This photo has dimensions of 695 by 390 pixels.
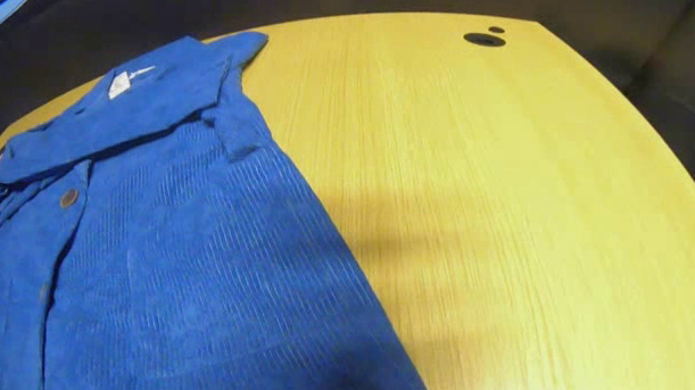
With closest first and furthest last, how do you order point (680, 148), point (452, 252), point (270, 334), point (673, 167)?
1. point (270, 334)
2. point (452, 252)
3. point (673, 167)
4. point (680, 148)

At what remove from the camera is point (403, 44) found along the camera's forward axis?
428 millimetres

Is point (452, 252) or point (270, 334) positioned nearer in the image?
point (270, 334)

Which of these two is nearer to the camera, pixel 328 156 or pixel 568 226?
pixel 568 226

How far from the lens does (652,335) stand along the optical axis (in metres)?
0.14

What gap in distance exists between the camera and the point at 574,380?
5.27 inches

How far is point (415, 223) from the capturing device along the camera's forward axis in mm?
219

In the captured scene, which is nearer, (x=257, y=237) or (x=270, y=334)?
(x=270, y=334)

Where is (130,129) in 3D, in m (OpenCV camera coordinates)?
(-0.236, -0.098, 0.343)

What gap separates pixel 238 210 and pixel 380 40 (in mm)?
344

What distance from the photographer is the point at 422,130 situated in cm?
28.8

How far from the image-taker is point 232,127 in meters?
0.30

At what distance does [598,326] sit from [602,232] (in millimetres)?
78

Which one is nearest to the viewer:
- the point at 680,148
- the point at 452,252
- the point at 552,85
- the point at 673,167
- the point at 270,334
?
the point at 270,334

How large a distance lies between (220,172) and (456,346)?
0.681 feet

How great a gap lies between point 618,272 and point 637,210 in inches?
2.86

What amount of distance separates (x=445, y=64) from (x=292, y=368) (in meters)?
0.37

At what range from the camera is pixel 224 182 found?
24.9cm

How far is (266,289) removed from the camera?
0.19 metres

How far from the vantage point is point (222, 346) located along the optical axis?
0.17m

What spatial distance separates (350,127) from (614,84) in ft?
2.10

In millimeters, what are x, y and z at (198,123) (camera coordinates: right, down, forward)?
(-139, -84, 320)

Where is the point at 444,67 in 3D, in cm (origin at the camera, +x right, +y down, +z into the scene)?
(9.8, -16.5, 37.2)
